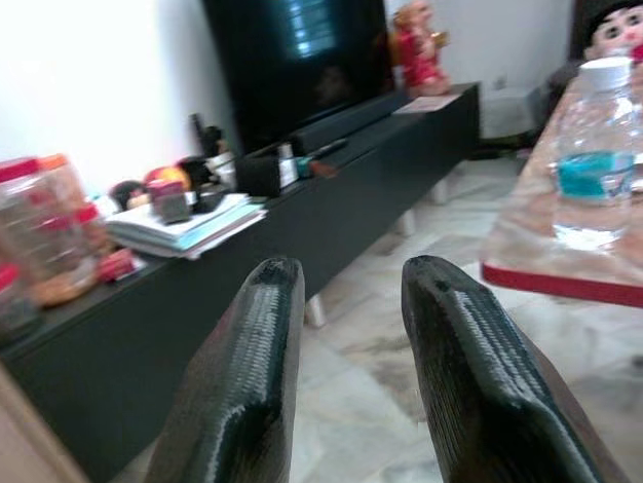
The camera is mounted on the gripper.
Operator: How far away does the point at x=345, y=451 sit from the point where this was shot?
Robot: Roughly 99.9 centimetres.
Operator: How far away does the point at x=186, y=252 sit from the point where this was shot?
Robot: Roughly 82.9 centimetres.
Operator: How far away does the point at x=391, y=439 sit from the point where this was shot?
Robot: Roughly 100.3 centimetres.
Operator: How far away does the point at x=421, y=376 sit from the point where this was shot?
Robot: Roughly 8.8 centimetres.
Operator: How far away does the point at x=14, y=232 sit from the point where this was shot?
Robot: Roughly 75.2 centimetres.
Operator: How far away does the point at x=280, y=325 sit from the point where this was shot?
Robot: Roughly 6.7 centimetres.
